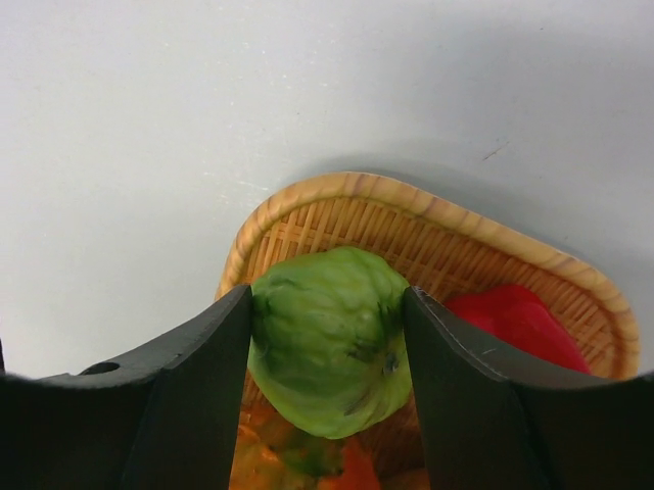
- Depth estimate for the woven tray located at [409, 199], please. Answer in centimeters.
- 16.5cm
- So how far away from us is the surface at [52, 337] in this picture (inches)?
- 10.0in
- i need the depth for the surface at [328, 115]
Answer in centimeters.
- 18.1cm
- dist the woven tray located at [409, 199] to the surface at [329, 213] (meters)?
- 0.035m
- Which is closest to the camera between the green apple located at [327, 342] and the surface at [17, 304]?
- the green apple located at [327, 342]
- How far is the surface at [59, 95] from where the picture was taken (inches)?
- 7.7in
